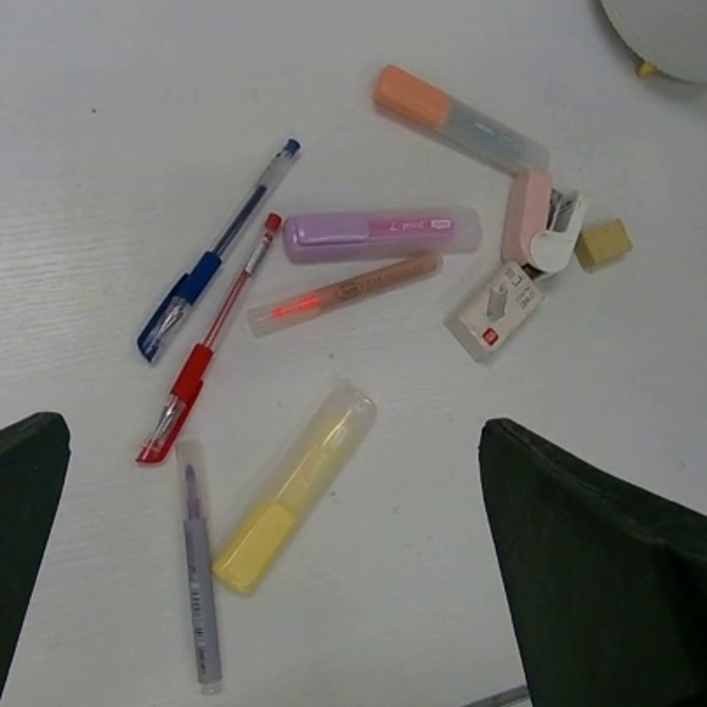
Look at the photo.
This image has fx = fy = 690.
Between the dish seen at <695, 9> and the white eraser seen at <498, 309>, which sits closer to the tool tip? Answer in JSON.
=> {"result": "white eraser"}
